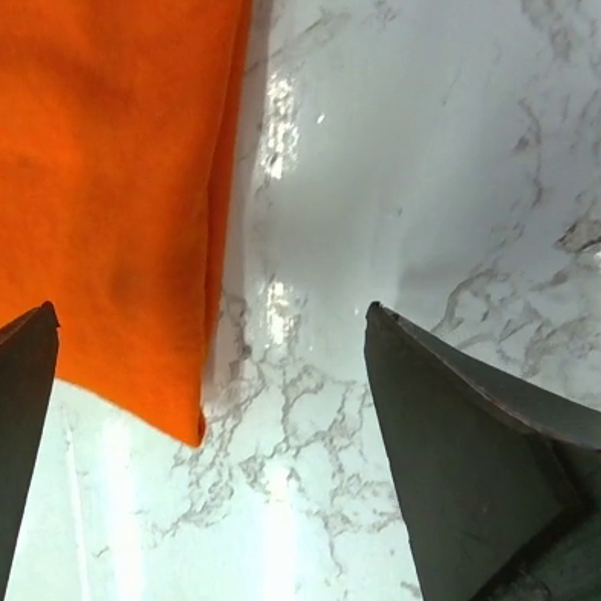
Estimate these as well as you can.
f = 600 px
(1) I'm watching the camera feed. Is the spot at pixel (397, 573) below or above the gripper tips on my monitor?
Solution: below
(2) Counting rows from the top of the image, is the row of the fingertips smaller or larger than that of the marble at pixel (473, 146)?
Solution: larger
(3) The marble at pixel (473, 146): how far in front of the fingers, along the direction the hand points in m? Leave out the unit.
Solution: 0.027
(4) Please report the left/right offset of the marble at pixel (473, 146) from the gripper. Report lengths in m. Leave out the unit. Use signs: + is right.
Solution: 0.063
